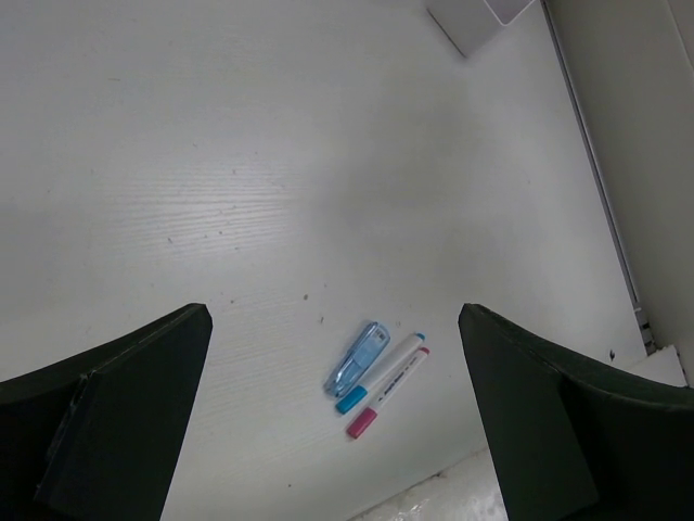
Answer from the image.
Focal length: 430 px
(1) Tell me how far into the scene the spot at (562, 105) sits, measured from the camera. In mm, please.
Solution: 706
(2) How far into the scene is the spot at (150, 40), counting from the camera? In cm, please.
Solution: 38.0
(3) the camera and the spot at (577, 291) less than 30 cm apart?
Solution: No
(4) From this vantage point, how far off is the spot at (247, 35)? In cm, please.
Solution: 43.2
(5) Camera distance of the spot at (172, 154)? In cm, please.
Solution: 36.9
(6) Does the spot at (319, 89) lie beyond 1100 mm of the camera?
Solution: No
